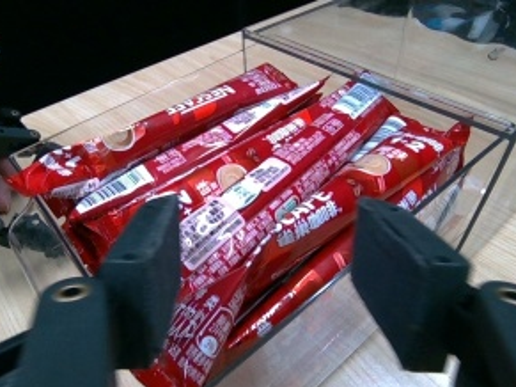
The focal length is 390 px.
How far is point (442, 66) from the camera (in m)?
0.321
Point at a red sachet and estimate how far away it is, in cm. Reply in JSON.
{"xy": [80, 164], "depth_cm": 16.3}
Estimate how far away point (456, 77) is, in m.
0.316
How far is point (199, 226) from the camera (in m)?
0.123
